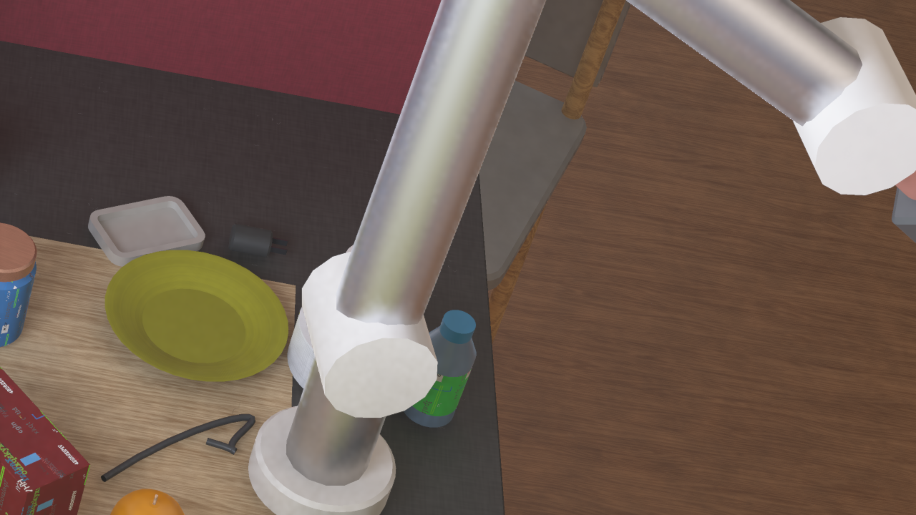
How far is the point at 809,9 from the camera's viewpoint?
4915mm

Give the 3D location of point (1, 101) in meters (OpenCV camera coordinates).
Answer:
(-0.444, -0.151, 2.669)

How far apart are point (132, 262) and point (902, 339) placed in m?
2.038

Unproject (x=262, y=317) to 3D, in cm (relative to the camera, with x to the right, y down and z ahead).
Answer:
(-18.0, 5.5, 252.7)

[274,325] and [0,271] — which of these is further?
[274,325]

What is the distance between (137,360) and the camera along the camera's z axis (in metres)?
2.459

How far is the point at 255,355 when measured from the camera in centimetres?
248.7

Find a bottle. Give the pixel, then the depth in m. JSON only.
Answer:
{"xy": [449, 370], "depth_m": 2.449}

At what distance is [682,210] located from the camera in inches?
172.74

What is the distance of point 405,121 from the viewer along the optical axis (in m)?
2.125

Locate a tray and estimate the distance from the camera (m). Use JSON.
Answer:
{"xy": [145, 229], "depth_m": 2.585}

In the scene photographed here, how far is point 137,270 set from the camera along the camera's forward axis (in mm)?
2522

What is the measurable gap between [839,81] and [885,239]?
240.6 centimetres

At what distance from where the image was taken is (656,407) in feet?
13.214

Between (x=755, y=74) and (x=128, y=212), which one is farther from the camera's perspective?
(x=128, y=212)

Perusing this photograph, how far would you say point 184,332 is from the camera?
249.5 centimetres

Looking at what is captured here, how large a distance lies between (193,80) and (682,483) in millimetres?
1386

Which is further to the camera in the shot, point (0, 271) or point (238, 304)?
point (238, 304)

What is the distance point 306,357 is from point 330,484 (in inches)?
6.15
